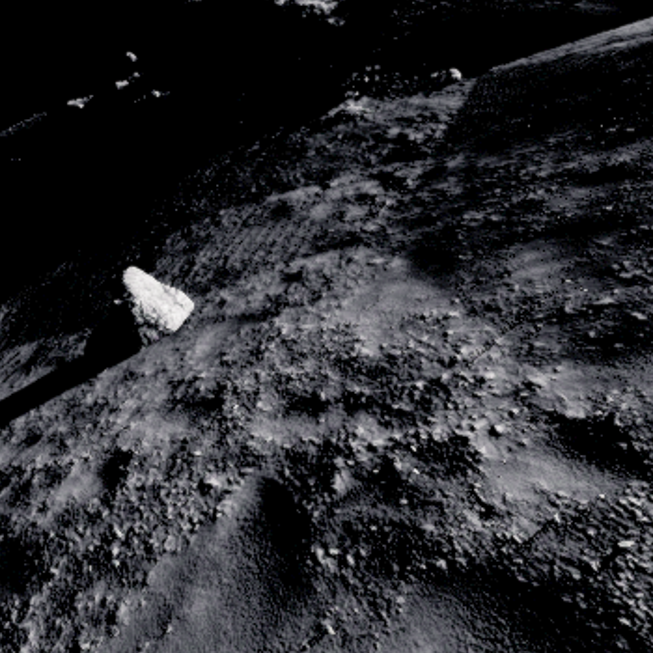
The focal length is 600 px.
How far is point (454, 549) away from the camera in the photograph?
3119 mm

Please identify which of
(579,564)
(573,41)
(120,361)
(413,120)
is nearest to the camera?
(579,564)

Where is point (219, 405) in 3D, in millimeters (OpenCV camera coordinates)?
(-1069, 781, 5754)

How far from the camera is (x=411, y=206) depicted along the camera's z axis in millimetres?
9332

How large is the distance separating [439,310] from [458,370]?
1.19 metres

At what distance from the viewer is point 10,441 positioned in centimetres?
744

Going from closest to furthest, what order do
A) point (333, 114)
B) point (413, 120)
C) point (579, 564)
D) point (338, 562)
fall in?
1. point (579, 564)
2. point (338, 562)
3. point (413, 120)
4. point (333, 114)

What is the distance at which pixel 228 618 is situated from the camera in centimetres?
327

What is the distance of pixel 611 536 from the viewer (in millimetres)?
2867

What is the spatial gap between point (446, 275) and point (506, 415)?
272cm

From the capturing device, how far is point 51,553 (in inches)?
179

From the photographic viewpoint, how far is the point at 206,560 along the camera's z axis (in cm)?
375

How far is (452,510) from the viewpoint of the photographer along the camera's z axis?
3.38 m

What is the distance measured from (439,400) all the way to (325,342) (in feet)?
6.36

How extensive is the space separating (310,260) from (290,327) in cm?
252

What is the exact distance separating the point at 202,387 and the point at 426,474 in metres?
3.32

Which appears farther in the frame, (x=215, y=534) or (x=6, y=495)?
(x=6, y=495)

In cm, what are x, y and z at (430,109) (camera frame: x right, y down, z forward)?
(241, -517, 1471)

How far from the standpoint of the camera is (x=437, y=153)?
1183 cm

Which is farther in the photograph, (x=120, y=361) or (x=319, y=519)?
(x=120, y=361)

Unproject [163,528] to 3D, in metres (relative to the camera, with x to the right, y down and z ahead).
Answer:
(-1.20, 1.48, 4.23)

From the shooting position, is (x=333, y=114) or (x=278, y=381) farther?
(x=333, y=114)

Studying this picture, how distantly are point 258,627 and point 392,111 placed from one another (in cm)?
1437
